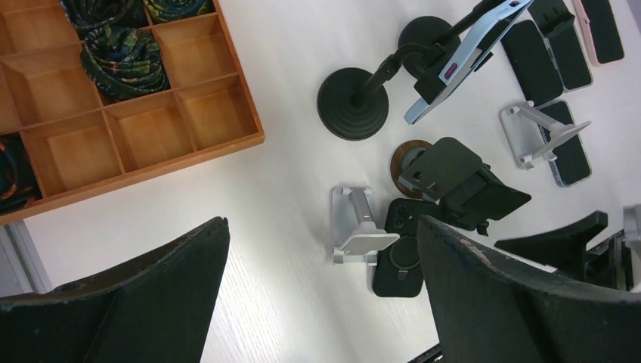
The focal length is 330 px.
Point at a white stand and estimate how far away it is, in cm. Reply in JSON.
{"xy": [359, 240], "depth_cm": 40.4}
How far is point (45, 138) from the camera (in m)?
0.400
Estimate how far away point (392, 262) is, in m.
0.466
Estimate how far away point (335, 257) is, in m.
0.463
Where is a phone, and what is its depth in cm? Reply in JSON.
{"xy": [571, 165], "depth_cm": 57.9}
